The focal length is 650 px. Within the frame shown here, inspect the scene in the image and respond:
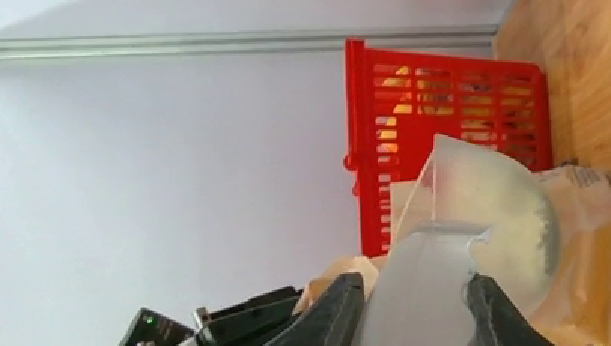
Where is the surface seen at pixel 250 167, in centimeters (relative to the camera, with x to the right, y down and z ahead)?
(-9.0, -0.7, 116.4)

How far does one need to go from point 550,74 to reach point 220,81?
0.62 metres

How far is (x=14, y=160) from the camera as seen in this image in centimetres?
120.4

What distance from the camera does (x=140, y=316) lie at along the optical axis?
0.60m

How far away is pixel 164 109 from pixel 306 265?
369 mm

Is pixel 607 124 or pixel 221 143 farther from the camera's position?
pixel 221 143

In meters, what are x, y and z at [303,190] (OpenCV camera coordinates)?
(0.001, 0.032, 1.150)

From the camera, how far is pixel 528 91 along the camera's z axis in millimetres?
761

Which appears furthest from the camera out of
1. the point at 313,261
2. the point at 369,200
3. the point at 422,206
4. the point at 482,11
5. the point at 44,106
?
the point at 44,106

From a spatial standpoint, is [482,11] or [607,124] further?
[482,11]

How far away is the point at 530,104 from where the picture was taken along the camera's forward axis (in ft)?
2.49

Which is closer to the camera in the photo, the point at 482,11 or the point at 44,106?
the point at 482,11

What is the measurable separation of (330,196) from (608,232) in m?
0.75

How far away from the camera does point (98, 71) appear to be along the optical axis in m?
1.21

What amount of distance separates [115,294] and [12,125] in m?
0.34

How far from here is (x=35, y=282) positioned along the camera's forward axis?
3.851ft

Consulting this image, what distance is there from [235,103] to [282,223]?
0.747 ft

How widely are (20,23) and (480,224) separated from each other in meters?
1.12

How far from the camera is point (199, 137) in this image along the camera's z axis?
117.9 centimetres

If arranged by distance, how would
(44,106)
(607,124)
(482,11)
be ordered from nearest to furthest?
1. (607,124)
2. (482,11)
3. (44,106)

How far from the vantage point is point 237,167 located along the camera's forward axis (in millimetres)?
1166

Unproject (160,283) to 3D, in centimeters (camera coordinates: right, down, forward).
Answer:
(-24.3, 19.2, 115.4)

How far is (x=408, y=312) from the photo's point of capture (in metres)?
0.12
